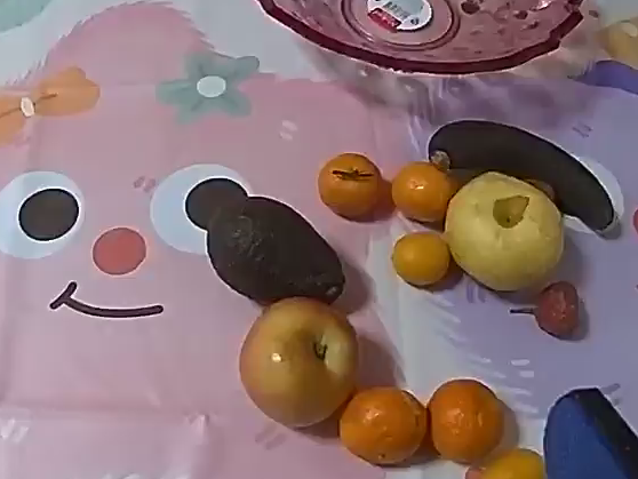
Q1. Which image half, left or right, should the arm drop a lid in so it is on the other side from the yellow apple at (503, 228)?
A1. Left

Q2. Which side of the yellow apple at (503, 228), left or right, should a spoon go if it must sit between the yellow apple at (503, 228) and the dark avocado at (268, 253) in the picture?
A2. Left

